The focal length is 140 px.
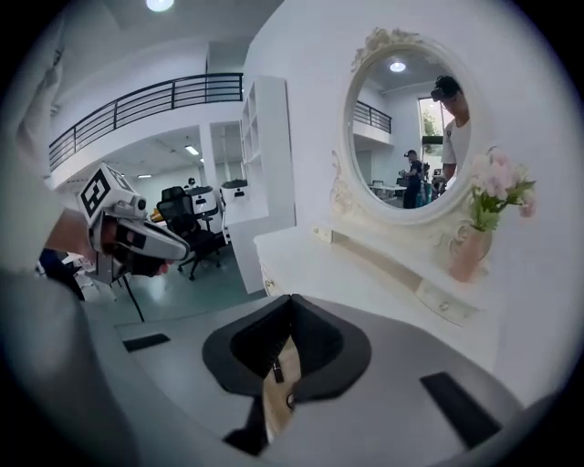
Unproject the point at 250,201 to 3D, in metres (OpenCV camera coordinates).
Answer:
(-0.601, -0.430, 1.885)

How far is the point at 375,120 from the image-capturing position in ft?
1.324

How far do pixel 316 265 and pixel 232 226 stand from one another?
0.804 m

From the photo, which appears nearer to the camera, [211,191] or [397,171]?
[397,171]

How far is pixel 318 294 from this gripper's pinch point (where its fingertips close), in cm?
30.3

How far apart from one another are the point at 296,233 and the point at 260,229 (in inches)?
18.96

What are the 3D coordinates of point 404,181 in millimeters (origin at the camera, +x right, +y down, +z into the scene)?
(383, -174, 387)

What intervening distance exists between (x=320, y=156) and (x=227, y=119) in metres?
3.005

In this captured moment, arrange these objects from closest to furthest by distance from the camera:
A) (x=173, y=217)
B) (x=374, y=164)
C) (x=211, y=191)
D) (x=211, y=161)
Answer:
(x=374, y=164) → (x=173, y=217) → (x=211, y=191) → (x=211, y=161)

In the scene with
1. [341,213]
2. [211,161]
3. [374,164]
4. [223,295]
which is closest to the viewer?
[374,164]

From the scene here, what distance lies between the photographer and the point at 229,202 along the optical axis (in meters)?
2.245

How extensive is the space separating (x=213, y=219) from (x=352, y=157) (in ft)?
7.339

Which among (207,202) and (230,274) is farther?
(207,202)

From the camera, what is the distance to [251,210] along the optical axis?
1.403 metres

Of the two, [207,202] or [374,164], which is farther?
[207,202]

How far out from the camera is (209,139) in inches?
92.40

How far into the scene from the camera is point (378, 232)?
0.496 metres

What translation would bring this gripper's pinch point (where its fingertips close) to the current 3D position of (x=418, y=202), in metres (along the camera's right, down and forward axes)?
(0.412, -0.146, 0.249)

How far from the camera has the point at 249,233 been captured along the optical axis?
112.3 cm

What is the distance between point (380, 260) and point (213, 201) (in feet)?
8.188

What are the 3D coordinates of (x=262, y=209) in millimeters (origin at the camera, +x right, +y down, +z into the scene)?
(-311, -225, 1372)

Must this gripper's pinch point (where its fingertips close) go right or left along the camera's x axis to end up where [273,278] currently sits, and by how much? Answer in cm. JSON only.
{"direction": "left", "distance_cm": 6.6}

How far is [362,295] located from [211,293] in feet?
5.192

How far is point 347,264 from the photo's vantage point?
0.476 meters

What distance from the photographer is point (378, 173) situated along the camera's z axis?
0.475 metres

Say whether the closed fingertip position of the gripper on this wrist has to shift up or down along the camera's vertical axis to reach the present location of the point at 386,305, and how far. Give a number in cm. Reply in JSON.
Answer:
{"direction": "down", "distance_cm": 14.1}

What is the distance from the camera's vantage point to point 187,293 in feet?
4.361
